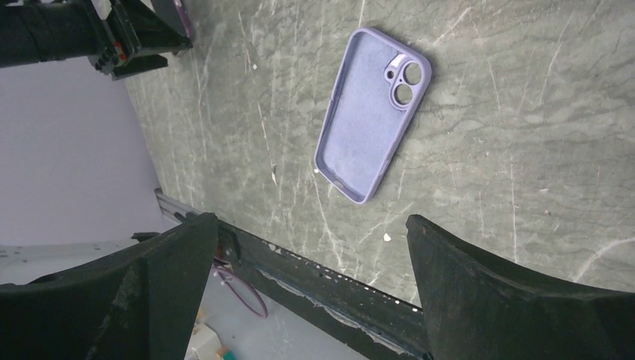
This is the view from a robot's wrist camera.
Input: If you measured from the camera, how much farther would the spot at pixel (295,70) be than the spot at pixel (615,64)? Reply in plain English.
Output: The front-to-back separation from the spot at pixel (615,64) back to the spot at pixel (295,70) is 16.8 centimetres.
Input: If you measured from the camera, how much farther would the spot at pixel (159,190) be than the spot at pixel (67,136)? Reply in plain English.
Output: The front-to-back separation from the spot at pixel (67,136) back to the spot at pixel (159,190) is 14.4 centimetres.
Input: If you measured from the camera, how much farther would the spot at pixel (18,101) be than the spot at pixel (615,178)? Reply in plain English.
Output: The front-to-back separation from the spot at pixel (615,178) back to the spot at pixel (18,101) is 45.2 centimetres.
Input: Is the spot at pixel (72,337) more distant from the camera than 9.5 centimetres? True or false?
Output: False.
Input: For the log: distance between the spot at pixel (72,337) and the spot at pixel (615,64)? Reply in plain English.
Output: Going straight from the spot at pixel (72,337) to the spot at pixel (615,64) covers 24.7 centimetres.
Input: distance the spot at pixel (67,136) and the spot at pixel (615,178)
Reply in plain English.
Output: In the real scene, the spot at pixel (67,136) and the spot at pixel (615,178) are separated by 89.2 centimetres, point to point.
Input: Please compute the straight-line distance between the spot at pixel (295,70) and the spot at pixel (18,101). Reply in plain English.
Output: Going straight from the spot at pixel (295,70) to the spot at pixel (18,101) covers 64.9 centimetres.
